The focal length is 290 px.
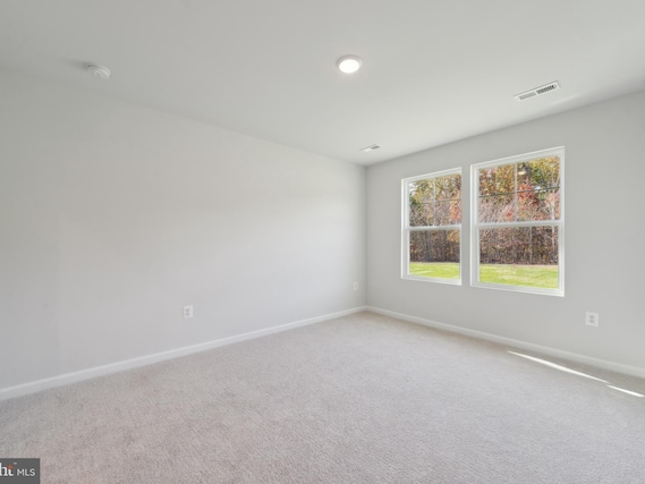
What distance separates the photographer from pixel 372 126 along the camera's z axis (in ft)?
10.4

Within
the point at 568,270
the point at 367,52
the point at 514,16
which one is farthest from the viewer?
the point at 568,270

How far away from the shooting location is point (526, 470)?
1447 mm

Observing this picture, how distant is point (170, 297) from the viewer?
114 inches

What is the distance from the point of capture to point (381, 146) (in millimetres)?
3843

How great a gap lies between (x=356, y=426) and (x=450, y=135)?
324 cm

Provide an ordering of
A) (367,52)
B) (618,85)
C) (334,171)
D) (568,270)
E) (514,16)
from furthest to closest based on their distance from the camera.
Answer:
(334,171)
(568,270)
(618,85)
(367,52)
(514,16)

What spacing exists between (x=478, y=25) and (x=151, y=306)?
11.2 ft

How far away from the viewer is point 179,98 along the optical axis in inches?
101

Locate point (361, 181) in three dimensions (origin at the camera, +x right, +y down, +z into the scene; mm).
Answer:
(642, -1005, 4769)

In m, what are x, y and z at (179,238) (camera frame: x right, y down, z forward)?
(-1.47, -0.04, 2.94)

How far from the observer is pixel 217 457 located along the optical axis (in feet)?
5.11

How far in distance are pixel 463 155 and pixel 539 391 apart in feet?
8.67

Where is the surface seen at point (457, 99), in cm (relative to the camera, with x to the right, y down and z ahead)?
(122, -129, 257)

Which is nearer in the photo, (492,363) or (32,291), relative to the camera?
(32,291)

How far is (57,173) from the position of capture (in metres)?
2.33

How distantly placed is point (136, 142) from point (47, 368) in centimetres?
204

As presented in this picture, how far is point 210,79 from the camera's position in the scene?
2.29m

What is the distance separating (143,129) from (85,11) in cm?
120

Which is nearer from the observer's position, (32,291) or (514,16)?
(514,16)

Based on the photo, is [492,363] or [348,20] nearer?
[348,20]

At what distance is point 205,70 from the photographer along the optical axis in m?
2.17

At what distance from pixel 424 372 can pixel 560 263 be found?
1.82 m
